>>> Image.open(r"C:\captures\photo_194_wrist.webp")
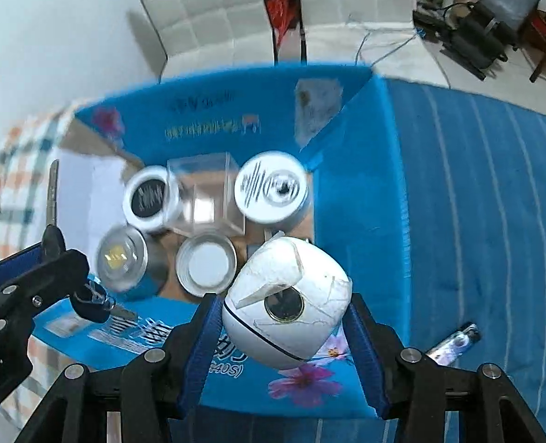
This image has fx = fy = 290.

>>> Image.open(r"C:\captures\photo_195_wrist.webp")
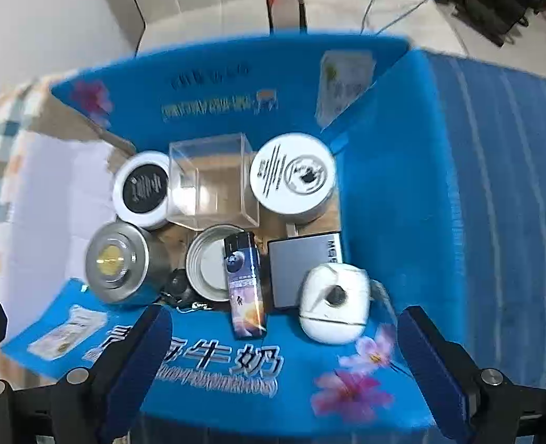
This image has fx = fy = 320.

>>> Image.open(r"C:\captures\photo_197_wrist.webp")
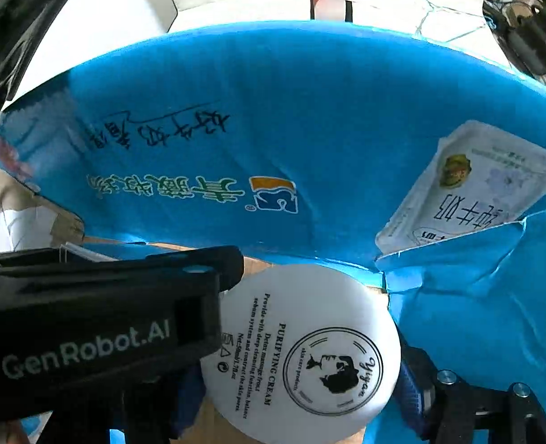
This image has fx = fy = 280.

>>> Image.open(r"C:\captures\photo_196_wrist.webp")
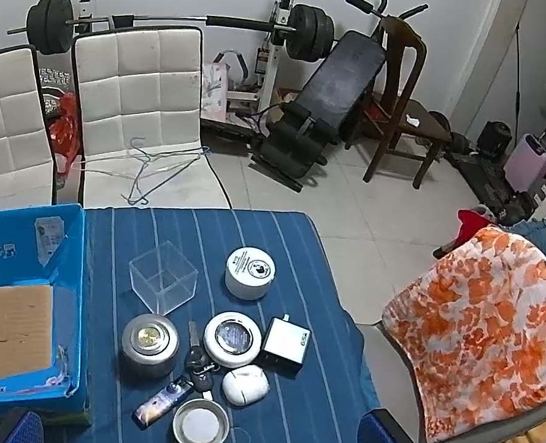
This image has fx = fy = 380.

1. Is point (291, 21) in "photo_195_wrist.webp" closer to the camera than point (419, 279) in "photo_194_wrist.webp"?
no
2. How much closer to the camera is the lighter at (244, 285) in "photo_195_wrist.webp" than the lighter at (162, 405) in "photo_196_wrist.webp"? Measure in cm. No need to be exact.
15
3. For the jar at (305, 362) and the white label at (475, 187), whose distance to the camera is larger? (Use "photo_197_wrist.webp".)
jar
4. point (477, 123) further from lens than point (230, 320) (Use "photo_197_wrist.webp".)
no
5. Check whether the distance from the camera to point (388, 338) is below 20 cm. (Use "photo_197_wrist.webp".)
yes
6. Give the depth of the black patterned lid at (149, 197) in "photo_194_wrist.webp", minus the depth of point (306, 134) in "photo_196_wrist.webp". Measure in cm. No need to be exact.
-152
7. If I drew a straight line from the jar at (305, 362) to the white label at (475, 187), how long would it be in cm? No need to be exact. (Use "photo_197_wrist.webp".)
8
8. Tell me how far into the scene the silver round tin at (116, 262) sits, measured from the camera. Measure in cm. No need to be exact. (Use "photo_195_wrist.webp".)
24
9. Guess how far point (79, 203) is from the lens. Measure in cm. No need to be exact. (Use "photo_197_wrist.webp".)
14
